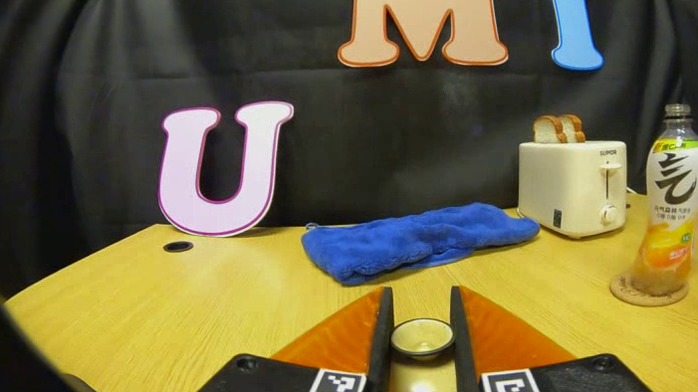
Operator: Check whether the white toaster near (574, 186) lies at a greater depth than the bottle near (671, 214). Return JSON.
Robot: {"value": true}
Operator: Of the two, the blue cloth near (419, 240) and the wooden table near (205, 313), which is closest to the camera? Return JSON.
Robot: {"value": "wooden table"}
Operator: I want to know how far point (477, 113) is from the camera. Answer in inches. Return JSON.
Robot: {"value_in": 25.9}
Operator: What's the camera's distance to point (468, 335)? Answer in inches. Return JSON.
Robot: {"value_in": 4.1}
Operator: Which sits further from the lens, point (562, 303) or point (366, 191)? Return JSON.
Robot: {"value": "point (366, 191)"}
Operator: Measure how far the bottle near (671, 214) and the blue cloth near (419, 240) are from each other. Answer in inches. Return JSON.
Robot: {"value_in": 12.7}
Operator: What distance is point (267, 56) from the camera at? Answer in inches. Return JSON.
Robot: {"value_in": 25.3}
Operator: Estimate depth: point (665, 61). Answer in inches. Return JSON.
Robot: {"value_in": 21.7}
